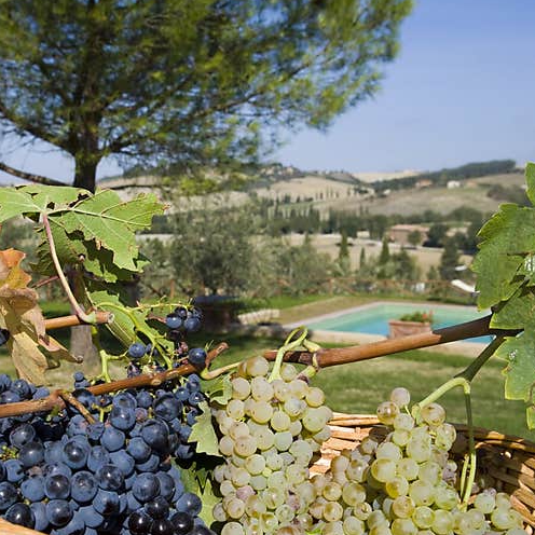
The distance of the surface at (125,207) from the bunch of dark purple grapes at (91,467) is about 206 millimetres.
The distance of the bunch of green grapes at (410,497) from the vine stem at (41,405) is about 257 millimetres.
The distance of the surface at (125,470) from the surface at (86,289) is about 188 millimetres.
